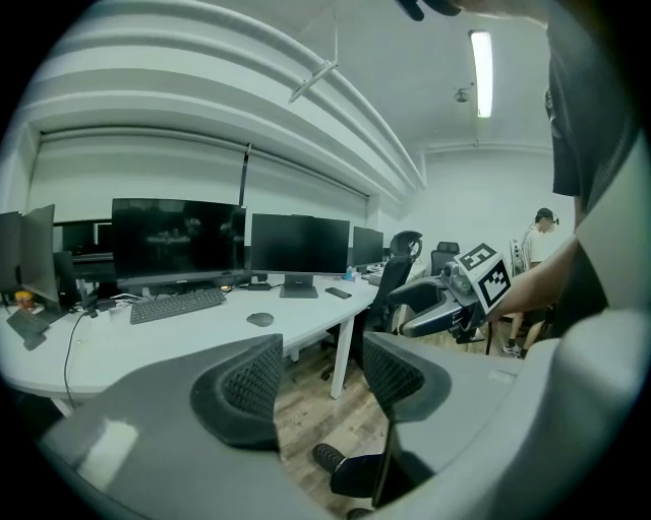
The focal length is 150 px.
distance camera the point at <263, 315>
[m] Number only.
0.55

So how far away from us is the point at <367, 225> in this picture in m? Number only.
2.26

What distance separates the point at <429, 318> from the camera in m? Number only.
0.18

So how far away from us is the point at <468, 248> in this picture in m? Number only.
2.07

